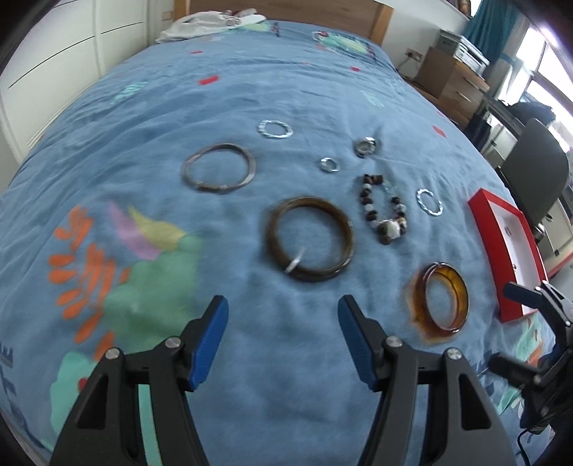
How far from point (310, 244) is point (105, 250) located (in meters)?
0.177

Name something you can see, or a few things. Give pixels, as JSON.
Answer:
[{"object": "thin metal bangle", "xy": [218, 168]}, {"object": "dark chair", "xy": [537, 172]}, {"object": "dark brown bangle", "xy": [310, 238]}, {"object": "dresser", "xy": [451, 79]}]

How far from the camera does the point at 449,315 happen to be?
16.1 centimetres

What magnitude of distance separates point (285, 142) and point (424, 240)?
186 millimetres

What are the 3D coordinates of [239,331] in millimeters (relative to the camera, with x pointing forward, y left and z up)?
(136, 30, -60)

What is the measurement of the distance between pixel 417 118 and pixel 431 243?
412 mm

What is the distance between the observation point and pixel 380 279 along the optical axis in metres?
0.171

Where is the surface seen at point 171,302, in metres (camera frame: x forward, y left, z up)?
(0.136, 0.079, -0.043)

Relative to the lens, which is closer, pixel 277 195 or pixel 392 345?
pixel 392 345

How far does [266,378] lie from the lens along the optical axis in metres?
0.123

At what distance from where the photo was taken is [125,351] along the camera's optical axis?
4.43 inches

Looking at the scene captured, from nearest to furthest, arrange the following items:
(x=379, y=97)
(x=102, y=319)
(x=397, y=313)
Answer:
(x=102, y=319) < (x=397, y=313) < (x=379, y=97)

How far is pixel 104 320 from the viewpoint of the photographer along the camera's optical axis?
0.386 ft

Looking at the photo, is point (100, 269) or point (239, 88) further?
point (239, 88)

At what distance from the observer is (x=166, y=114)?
23.4 centimetres

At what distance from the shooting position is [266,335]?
138 mm

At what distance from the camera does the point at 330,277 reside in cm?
16.4

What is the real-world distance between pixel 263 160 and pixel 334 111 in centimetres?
17.6
